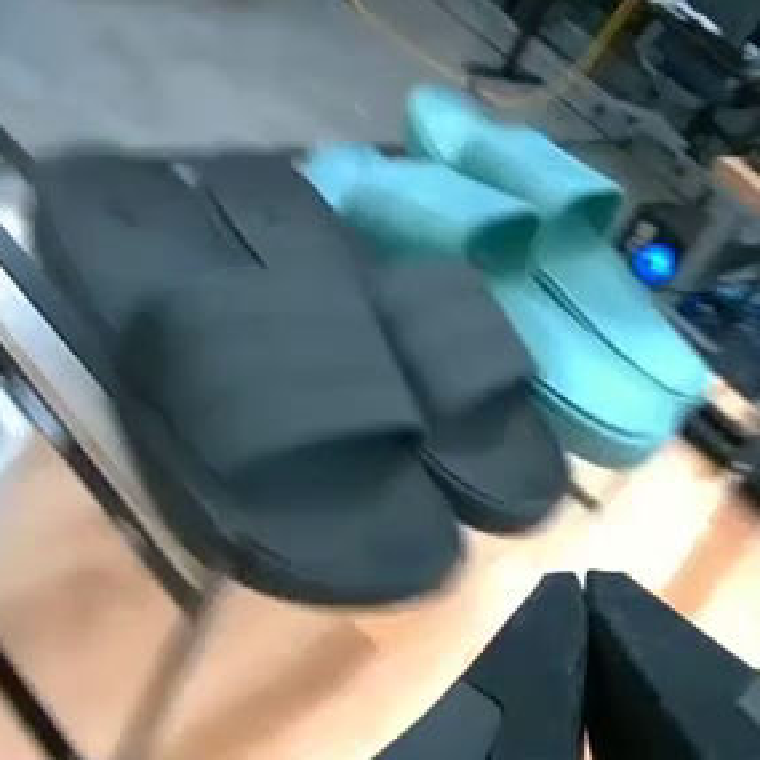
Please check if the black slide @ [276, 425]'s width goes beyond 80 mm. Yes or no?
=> Yes.
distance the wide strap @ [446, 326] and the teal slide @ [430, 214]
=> Somewhere around 93 mm.
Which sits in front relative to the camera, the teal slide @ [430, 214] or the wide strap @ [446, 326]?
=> Closer: the wide strap
